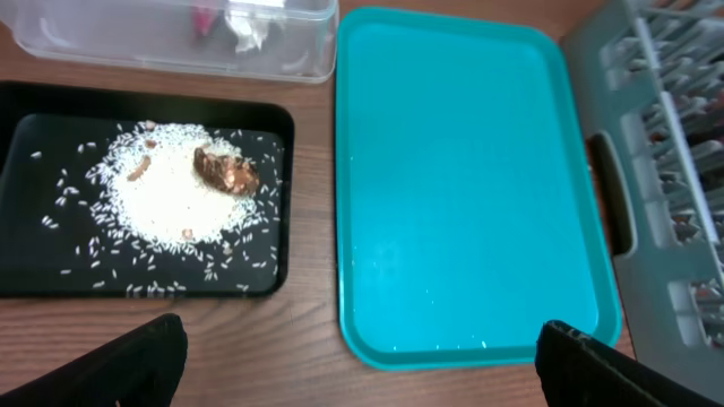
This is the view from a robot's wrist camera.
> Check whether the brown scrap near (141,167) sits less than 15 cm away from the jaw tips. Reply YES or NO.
NO
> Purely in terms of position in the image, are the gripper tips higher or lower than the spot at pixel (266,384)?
higher
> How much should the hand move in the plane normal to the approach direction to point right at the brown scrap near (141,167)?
21.0 cm left / 4.9 cm down
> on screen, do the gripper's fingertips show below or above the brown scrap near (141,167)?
below
